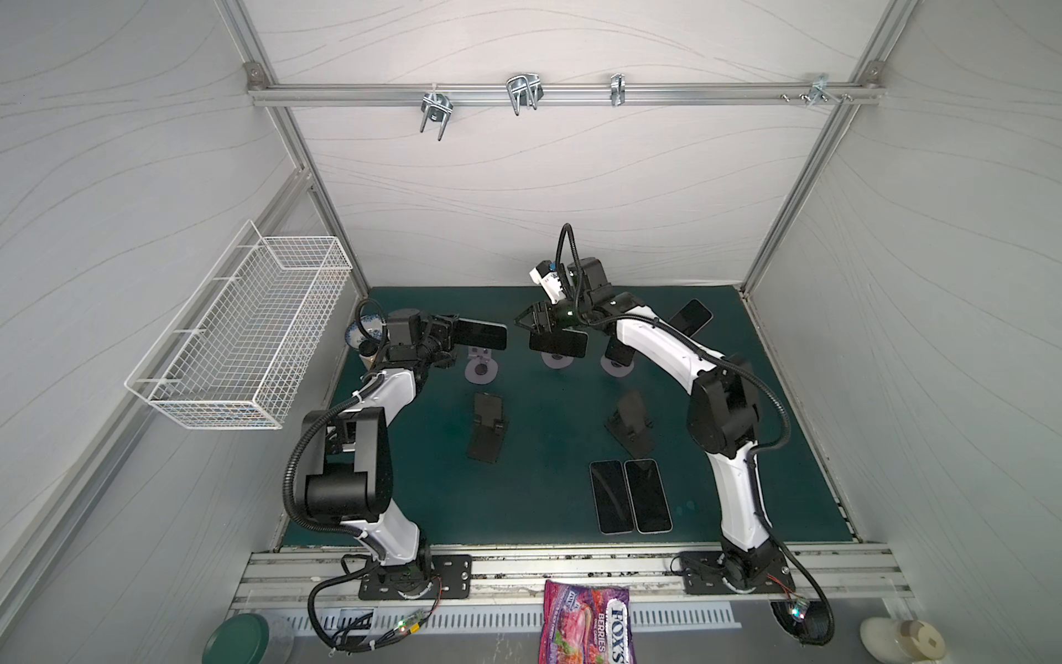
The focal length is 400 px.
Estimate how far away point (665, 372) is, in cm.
64.6
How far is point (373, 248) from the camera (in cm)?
115.4
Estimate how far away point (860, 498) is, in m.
0.856
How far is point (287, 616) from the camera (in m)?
0.716
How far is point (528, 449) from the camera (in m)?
0.918
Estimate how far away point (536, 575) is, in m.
0.769
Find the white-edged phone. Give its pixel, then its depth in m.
(651, 513), 0.825 m
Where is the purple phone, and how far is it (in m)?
(604, 480), 1.208 m
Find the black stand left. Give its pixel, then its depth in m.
(485, 435), 0.924 m
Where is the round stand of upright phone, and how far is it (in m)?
(615, 368), 1.049 m
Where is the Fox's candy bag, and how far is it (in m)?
(592, 624), 0.690 m
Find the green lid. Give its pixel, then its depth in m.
(240, 639), 0.614 m
